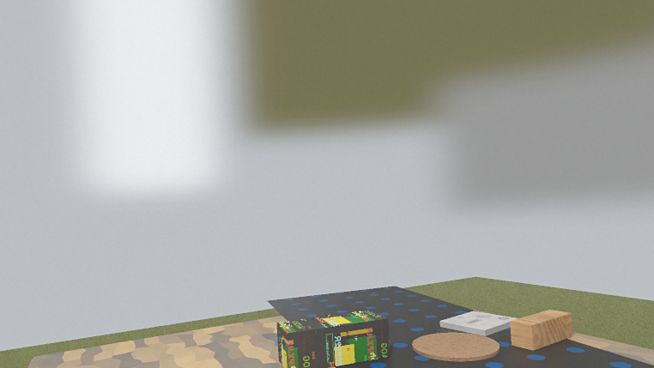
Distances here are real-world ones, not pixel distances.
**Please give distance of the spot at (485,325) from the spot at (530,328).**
~3.6 inches

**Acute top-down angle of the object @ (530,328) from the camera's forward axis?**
~57 degrees

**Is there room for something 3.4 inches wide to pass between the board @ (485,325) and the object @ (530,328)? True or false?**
False

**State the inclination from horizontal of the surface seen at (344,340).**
~90 degrees

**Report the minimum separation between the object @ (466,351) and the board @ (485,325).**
~0.5 inches

